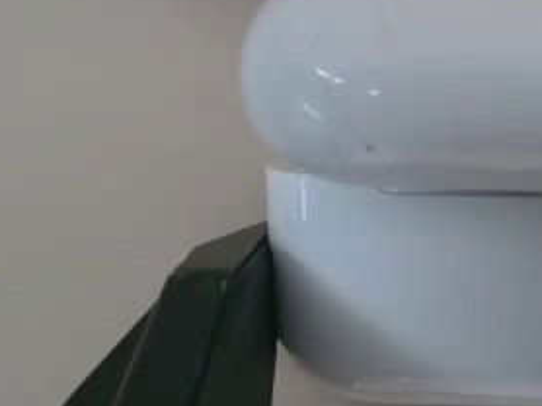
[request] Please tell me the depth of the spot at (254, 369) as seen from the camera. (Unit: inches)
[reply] 3.2
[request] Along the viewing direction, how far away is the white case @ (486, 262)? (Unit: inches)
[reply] 3.1
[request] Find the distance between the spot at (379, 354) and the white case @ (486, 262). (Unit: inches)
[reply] 0.6
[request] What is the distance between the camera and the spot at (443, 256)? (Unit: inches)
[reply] 3.2
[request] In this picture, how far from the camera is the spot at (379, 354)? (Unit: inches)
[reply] 3.4
